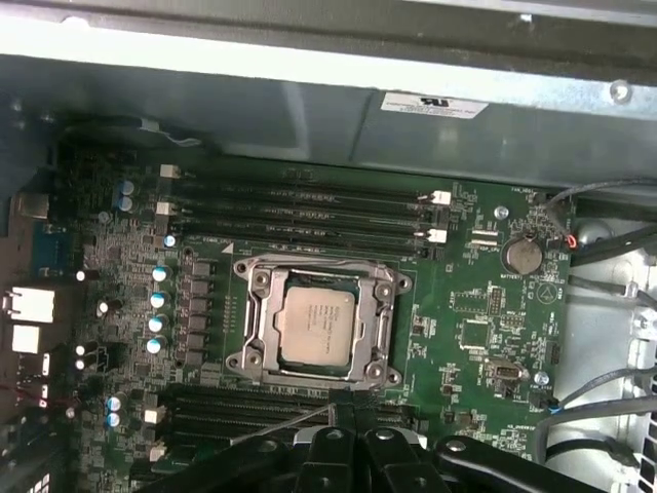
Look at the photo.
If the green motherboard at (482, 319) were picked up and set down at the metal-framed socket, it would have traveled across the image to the left.
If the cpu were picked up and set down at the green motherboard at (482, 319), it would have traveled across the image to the right.
